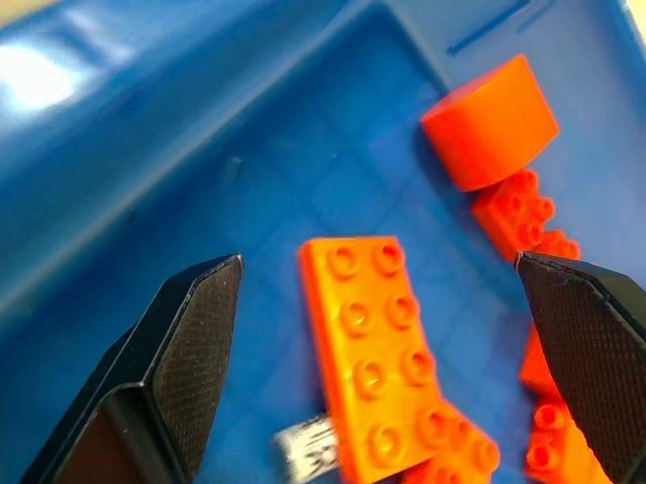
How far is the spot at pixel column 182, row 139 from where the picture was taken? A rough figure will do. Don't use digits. Ten centimetres.
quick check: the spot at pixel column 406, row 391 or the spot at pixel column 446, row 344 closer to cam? The spot at pixel column 406, row 391.
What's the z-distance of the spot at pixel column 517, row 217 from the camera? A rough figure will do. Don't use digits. Sixteen centimetres.
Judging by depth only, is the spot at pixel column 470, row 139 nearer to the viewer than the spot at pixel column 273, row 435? No.
